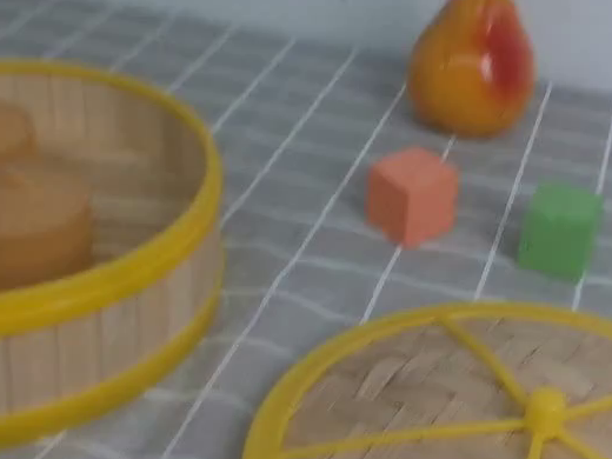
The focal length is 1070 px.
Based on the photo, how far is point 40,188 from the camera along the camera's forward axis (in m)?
0.481

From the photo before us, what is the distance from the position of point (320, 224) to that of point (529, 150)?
0.550 feet

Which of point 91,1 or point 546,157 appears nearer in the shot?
point 546,157

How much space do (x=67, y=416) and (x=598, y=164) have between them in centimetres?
37.8

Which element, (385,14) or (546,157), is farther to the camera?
(385,14)

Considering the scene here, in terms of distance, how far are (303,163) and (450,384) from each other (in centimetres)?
26.0

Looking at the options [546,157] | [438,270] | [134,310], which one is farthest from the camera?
[546,157]

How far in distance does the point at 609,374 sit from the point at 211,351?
0.591ft

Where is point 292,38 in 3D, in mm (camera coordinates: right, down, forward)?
(-10, -150, 838)

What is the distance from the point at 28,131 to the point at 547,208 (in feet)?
0.870

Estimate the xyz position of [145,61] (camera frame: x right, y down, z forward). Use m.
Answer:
(-0.117, -0.123, 0.787)

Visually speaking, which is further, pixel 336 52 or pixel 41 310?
pixel 336 52

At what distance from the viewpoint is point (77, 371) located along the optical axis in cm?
44.6

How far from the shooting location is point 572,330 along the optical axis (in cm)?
48.4

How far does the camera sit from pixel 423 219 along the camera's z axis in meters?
0.580

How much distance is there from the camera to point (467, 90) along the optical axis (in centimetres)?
66.6

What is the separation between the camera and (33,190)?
479 mm

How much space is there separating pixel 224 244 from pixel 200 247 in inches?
3.86

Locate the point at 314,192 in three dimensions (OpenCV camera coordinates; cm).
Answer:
(0.5, -2.2, 63.3)

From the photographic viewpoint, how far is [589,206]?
0.549 meters

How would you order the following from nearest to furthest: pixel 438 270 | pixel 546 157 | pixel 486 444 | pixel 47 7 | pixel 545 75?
pixel 486 444, pixel 438 270, pixel 546 157, pixel 545 75, pixel 47 7

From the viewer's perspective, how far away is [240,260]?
567 mm

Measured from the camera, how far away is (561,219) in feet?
1.783
